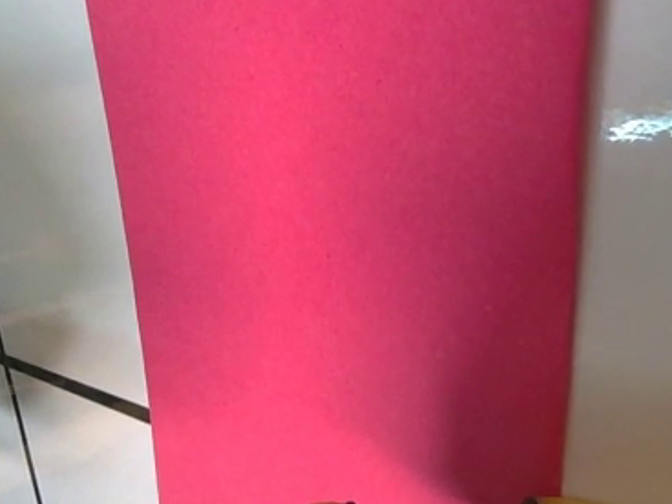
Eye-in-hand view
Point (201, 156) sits 123 mm from the camera.
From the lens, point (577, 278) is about 78 mm away.
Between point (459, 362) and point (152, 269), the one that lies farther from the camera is point (152, 269).
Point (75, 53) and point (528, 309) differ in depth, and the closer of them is point (528, 309).
